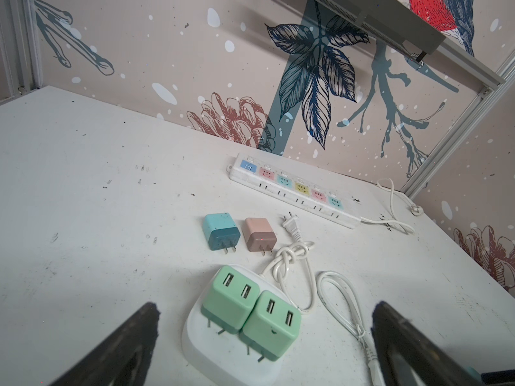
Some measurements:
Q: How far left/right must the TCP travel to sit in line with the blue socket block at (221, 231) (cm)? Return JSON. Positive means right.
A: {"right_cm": -5.5}
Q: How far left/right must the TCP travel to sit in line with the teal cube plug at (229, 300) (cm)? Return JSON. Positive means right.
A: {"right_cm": -2.7}
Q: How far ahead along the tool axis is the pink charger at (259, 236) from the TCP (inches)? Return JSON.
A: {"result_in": 7.7}
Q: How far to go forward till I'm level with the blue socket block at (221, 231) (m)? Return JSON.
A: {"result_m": 0.182}
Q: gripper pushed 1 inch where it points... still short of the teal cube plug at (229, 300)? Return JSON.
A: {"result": true}
